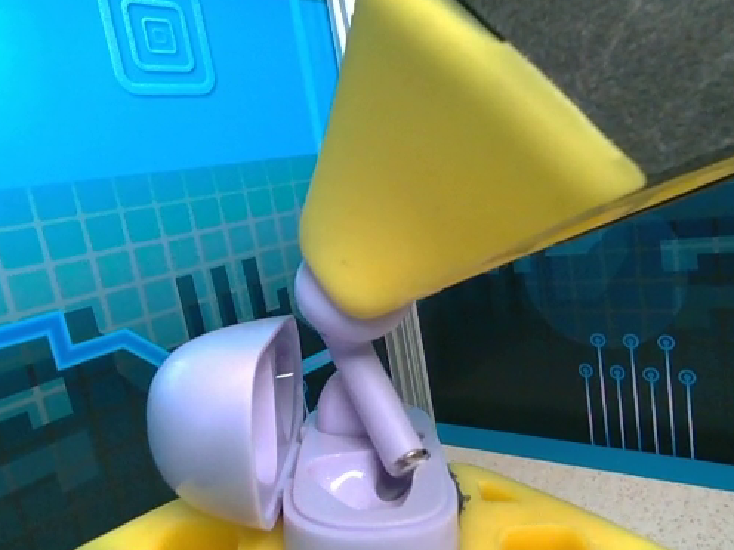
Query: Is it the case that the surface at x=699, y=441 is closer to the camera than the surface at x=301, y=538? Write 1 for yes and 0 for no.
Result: 0
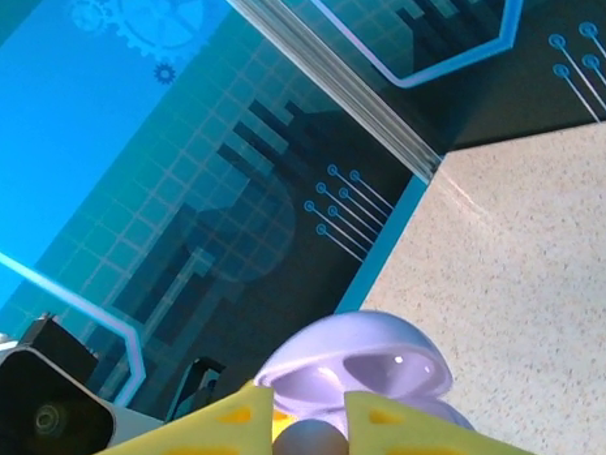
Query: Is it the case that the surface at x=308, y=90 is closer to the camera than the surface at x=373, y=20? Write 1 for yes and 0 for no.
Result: 0
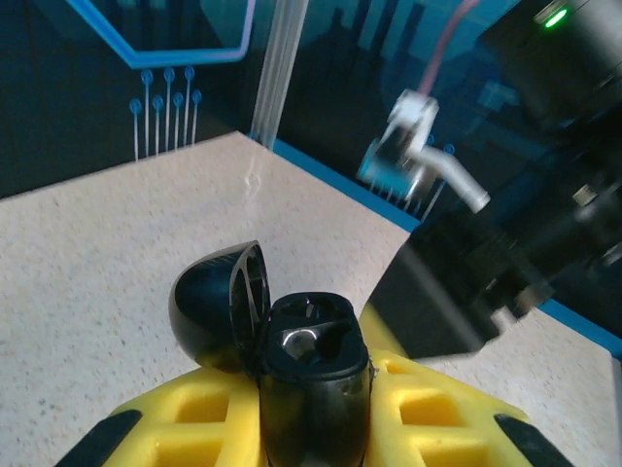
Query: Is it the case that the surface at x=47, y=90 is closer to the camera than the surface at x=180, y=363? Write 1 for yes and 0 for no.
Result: 0
